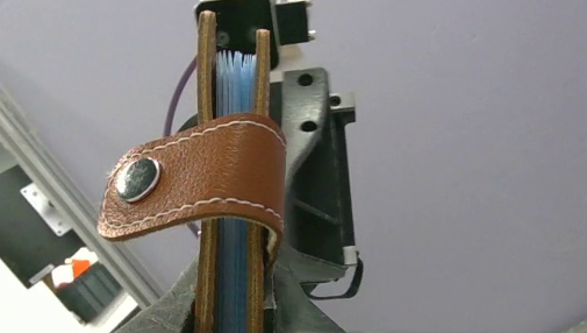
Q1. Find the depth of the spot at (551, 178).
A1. Approximately 70.8 centimeters.

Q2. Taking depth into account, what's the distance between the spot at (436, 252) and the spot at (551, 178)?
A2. Approximately 18.3 centimeters.

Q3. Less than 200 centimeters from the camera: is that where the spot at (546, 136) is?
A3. Yes.

